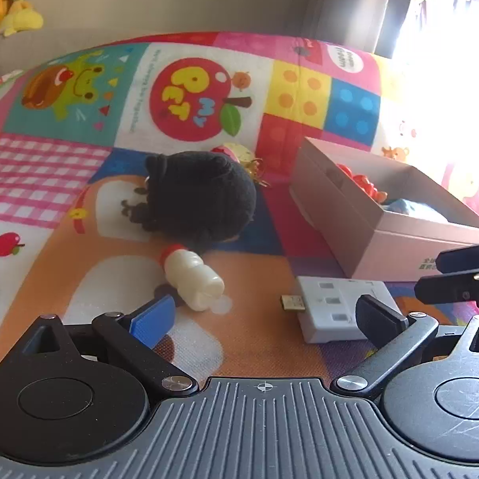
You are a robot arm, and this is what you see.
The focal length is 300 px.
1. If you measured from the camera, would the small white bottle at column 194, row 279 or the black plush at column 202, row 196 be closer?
Looks like the small white bottle.
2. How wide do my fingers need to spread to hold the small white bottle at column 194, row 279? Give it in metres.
It's about 0.023 metres across.
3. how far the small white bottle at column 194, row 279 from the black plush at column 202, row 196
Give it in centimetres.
The distance is about 6.4 centimetres.
